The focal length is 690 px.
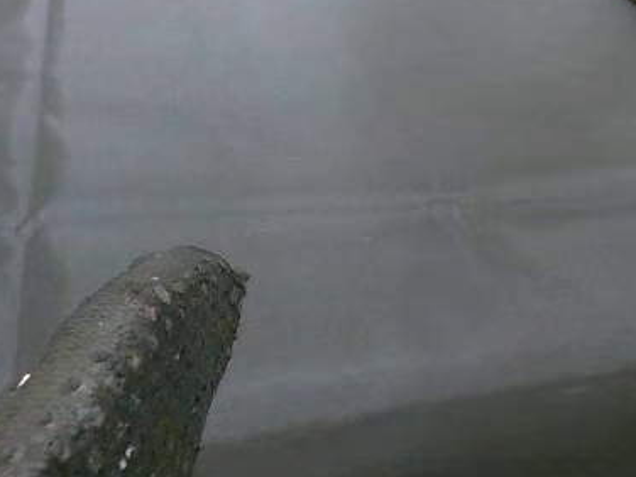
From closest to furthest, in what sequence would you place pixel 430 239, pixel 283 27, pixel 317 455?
pixel 317 455 < pixel 430 239 < pixel 283 27

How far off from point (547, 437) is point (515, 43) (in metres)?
0.216

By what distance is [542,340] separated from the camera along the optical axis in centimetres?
18.1

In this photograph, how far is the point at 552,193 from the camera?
0.753 ft

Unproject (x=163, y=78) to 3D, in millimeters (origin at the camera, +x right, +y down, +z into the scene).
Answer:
(-55, -58, 254)

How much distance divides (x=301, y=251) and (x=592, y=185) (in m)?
0.113

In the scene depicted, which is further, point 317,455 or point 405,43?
point 405,43

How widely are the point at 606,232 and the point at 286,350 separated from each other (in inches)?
4.53

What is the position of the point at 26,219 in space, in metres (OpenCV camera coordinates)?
(-0.078, -0.006, 0.195)

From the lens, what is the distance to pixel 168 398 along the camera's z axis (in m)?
0.078

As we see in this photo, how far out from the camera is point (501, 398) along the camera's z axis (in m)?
0.170

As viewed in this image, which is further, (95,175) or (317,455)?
(95,175)

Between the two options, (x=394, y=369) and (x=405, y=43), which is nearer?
(x=394, y=369)

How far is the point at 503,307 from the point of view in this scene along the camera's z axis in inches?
7.41

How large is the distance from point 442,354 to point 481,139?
0.342 feet

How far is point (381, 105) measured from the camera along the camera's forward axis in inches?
10.21

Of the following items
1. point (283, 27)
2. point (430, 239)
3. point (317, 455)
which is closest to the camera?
point (317, 455)

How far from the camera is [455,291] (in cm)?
19.1

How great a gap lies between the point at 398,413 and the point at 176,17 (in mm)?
201

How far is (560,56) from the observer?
1.044ft

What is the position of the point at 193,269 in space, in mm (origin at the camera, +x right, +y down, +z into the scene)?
(-15, 4, 89)

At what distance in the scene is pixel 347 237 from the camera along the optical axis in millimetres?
203

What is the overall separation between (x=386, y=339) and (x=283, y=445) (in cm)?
3.9
